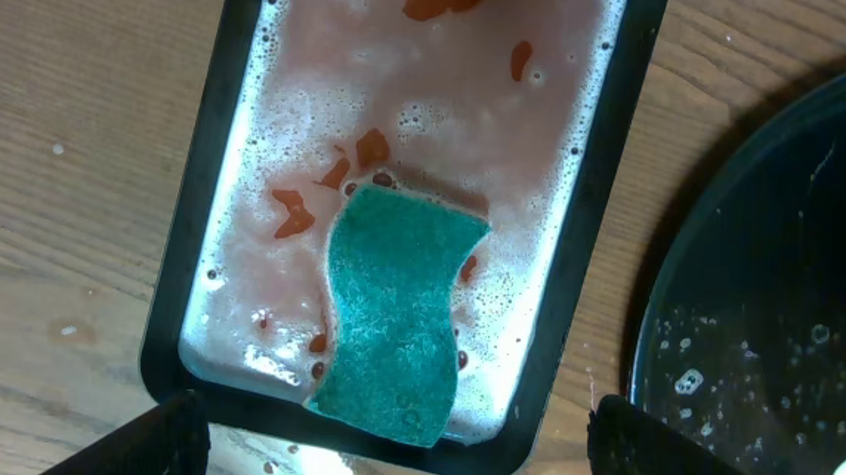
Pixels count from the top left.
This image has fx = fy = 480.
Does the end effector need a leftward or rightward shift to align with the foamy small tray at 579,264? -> Right.
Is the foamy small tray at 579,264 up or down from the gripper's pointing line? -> Down.
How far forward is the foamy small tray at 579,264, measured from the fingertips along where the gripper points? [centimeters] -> 14.3 cm.
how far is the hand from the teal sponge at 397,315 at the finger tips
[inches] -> 5.3 in.
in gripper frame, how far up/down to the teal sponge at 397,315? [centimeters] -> Down: 5.7 cm.
